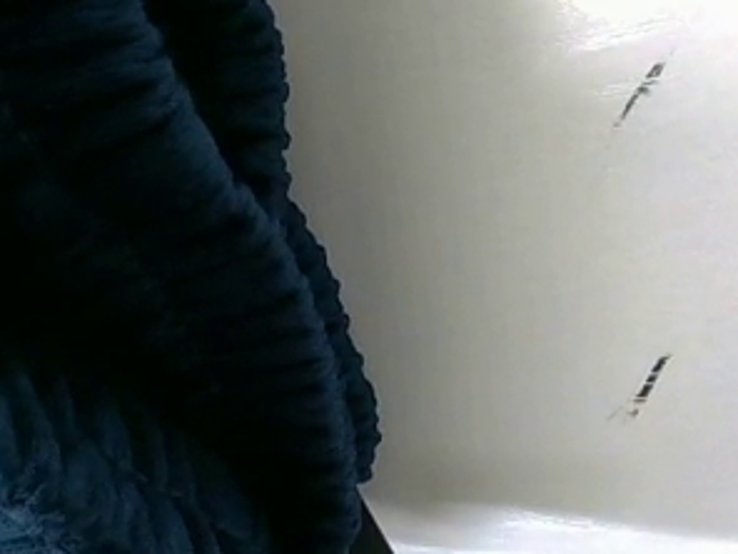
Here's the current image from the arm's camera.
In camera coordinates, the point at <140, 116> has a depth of 9 centimeters.
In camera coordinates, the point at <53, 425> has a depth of 9 centimeters.
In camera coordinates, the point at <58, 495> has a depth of 8 centimeters.
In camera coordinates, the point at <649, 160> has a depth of 11 centimeters.
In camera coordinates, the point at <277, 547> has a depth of 11 centimeters.
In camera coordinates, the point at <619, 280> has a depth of 12 centimeters.
